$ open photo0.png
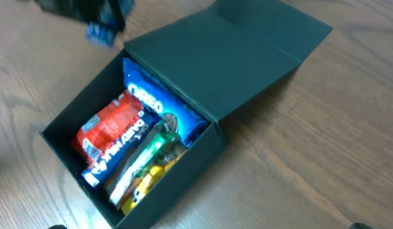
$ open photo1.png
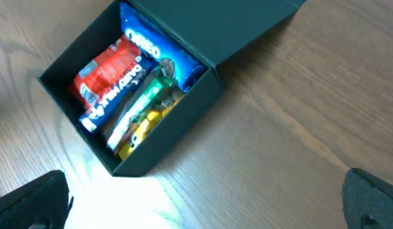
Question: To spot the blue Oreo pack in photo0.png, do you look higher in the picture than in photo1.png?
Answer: no

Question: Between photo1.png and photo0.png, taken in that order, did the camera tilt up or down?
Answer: up

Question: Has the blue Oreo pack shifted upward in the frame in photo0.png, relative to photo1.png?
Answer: no

